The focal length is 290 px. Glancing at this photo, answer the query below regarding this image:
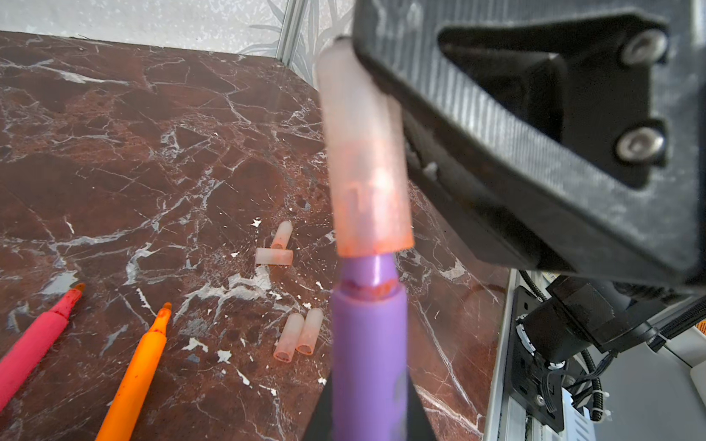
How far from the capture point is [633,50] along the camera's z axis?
5.9cm

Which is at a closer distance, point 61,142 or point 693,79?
point 693,79

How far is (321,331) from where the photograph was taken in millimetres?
276

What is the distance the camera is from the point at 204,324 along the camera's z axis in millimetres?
240

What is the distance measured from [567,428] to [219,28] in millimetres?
859

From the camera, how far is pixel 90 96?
1.199ft

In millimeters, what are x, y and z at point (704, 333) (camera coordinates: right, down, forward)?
(689, 207, 514)

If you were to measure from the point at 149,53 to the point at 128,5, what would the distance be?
0.082 meters

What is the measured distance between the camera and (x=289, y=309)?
277 millimetres

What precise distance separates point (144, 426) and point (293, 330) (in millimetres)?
106

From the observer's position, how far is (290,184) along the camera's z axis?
0.410 m

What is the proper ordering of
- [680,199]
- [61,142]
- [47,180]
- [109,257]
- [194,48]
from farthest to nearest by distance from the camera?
[194,48] > [61,142] > [47,180] > [109,257] > [680,199]

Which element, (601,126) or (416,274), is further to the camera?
(416,274)

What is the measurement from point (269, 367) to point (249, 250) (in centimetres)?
11.4

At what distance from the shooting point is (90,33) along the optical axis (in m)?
0.476

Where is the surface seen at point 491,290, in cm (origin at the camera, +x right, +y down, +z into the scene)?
(21.6, 10.1, 43.2)

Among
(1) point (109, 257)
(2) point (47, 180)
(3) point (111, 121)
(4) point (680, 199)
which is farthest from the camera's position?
(3) point (111, 121)

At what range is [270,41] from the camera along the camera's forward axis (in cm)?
74.0

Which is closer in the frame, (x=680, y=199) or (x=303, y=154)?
(x=680, y=199)

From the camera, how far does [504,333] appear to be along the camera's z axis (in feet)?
1.227

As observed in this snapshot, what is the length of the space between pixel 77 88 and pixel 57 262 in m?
0.252

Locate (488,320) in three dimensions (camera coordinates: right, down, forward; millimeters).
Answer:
(186, 128, 381)

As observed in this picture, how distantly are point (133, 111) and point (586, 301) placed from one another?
1.890 feet
